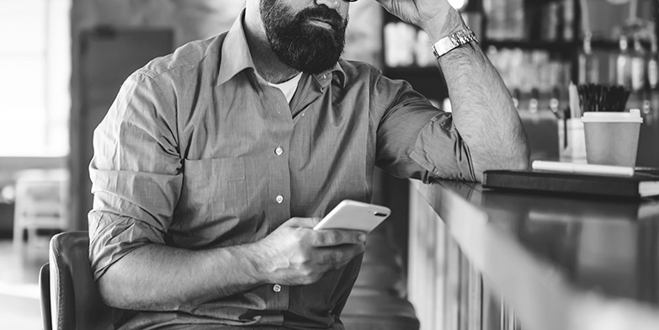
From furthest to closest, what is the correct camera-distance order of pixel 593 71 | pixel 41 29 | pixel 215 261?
pixel 41 29 → pixel 593 71 → pixel 215 261

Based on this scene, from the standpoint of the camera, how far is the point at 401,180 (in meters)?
4.59

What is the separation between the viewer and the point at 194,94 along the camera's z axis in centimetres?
164

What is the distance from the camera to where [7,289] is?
605 centimetres

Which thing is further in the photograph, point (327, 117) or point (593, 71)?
point (593, 71)

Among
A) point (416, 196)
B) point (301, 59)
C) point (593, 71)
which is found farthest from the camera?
point (593, 71)

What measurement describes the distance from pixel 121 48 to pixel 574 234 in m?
7.05

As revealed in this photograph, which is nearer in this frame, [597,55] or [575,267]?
[575,267]

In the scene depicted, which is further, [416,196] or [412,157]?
[416,196]

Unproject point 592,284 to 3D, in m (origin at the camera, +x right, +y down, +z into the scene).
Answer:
(0.18, 0.08, 0.58)

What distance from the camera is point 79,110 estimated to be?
750 centimetres

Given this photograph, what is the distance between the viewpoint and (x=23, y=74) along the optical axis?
1033 cm

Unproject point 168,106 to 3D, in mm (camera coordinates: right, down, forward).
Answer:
(-328, -119, 1605)

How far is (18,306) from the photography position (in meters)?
5.46

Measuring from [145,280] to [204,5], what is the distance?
634cm

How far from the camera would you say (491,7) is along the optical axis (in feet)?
16.3

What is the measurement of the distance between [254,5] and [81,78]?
6104 mm

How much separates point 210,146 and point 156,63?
22 cm

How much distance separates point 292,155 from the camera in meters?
1.67

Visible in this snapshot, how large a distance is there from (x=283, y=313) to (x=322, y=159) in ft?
1.10

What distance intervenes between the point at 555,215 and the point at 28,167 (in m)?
9.65

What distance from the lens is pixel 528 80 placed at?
476cm

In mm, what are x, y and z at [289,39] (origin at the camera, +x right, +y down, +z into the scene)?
(-85, -269, 1699)
